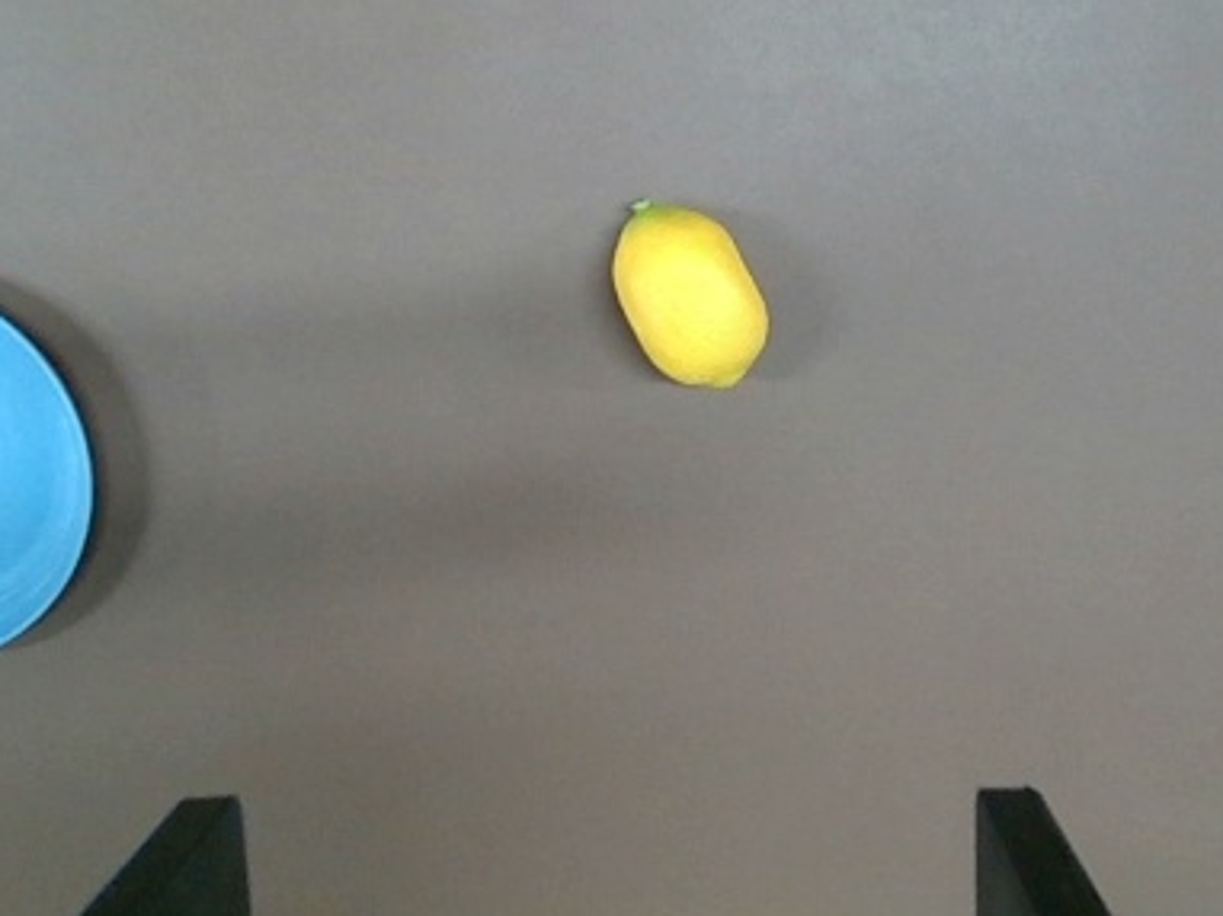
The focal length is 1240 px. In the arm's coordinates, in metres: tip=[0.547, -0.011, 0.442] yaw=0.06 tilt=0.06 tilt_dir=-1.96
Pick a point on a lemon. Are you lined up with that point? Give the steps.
Lemon: pixel (693, 302)
Where the gripper would land: (685, 343)
Offset right in the image ≈ 0.003 m
Offset up in the image ≈ 0.018 m
Image right, in the arm's axes = (cos(yaw), sin(yaw)) = (cos(0.06), sin(0.06)) = (0.998, 0.060)
Image up, in the arm's axes = (-sin(yaw), cos(yaw)) = (-0.060, 0.998)
Move = offset right * image right + offset up * image up = 0.003 * (0.998, 0.060) + 0.018 * (-0.060, 0.998) = (0.002, 0.018) m
Goal = tip + move = (0.547, -0.011) + (0.002, 0.018) = (0.549, 0.007) m
Length of the move = sqrt(0.002^2 + 0.018^2) = 0.018 m
Lined up (within 0.02 m)? 0.018 < 0.02, so yes
